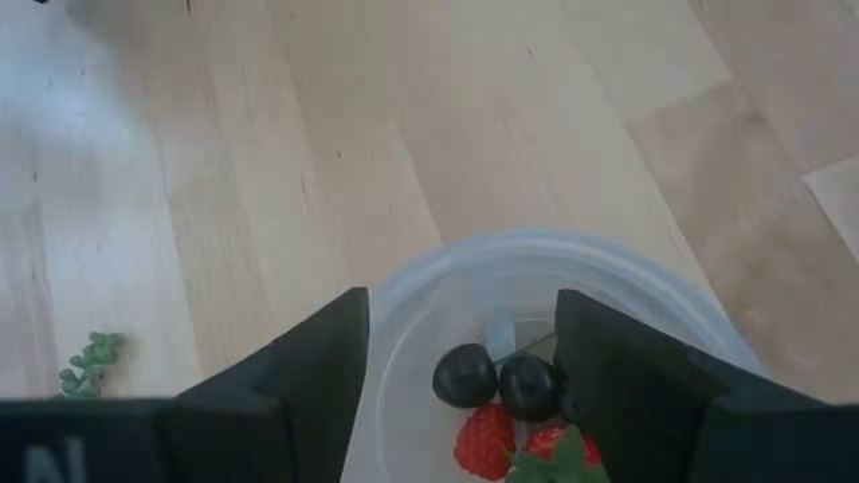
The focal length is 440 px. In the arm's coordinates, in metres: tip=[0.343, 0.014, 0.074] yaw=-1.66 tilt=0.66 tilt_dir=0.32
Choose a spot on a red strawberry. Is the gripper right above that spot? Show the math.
Red strawberry: at (485, 448)
Spot straight below the gripper: (511, 326)
Gap right in the picture: about -0.009 m
Gap up in the picture: about -0.045 m
Picture right, in the arm's axes = (cos(yaw), sin(yaw)) = (cos(-1.66), sin(-1.66)) = (-0.089, -0.996)
Picture up, in the arm's axes = (-sin(yaw), cos(yaw)) = (0.996, -0.089)
Move = gap right * picture right + gap up * picture up = -0.009 * (-0.089, -0.996) + (-0.045) * (0.996, -0.089) = (-0.044, 0.013) m
New position = tip + move = (0.343, 0.014) + (-0.044, 0.013) = (0.299, 0.027) m
Distance to move = sqrt((-0.044)^2 + 0.013^2) = 0.046 m
Lined up (within 0.02 m)? 0.046 >= 0.02, so no
